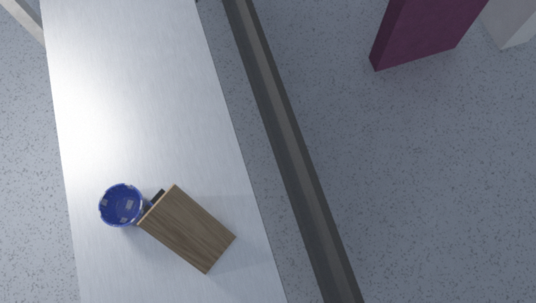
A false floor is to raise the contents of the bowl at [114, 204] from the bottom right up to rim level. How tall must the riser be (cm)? Approximately 5.5 cm.
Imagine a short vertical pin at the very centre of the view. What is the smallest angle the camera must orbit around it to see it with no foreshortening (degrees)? Approximately 71 deg.
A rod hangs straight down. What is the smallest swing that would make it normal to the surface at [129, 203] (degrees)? Approximately 0 deg.
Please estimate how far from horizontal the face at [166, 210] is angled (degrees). Approximately 44 deg.
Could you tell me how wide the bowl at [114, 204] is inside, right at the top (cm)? Approximately 11.5 cm.
